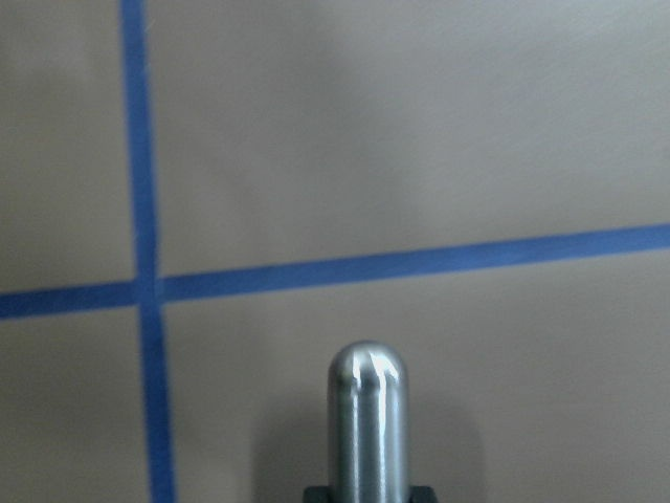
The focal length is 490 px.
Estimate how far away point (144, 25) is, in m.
0.191
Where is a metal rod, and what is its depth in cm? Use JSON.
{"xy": [369, 463], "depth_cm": 14.7}
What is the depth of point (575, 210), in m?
0.190
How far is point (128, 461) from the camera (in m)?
0.182
